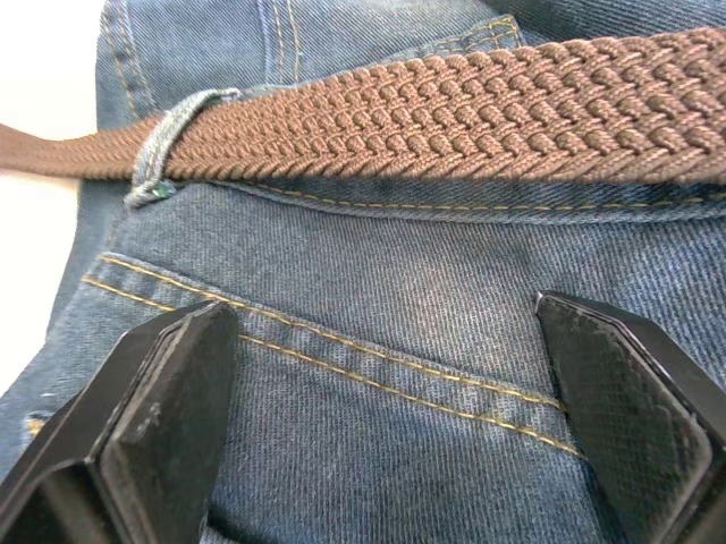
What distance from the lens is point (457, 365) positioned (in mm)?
96

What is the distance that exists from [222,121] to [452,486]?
110mm

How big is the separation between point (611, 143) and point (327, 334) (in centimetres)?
7.0

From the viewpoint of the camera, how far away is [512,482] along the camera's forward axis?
8.4 cm

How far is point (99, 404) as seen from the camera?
0.198 ft

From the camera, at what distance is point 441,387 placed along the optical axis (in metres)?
0.094

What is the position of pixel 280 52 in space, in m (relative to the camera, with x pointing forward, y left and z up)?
(0.150, 0.027, 0.073)

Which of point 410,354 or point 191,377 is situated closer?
point 191,377

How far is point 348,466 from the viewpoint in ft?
0.298

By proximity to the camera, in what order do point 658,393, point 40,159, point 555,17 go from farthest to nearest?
1. point 40,159
2. point 555,17
3. point 658,393

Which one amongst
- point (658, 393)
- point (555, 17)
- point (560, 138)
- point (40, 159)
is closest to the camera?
point (658, 393)

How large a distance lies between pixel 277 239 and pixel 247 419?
4.4 centimetres

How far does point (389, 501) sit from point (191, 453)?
41 mm

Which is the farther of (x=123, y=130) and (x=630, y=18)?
(x=123, y=130)

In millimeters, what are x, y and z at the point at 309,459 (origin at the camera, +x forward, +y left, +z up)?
(92, 11, -40)

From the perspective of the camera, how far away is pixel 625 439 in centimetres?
7.1

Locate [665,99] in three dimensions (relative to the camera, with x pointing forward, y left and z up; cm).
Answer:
(8.2, -5.7, 3.1)

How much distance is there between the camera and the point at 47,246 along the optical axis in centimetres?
15.6

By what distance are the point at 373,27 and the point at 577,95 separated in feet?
0.249

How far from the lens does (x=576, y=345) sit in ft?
0.273

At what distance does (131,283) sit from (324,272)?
50mm

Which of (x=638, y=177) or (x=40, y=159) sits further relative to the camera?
(x=40, y=159)

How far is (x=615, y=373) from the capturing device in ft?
0.237
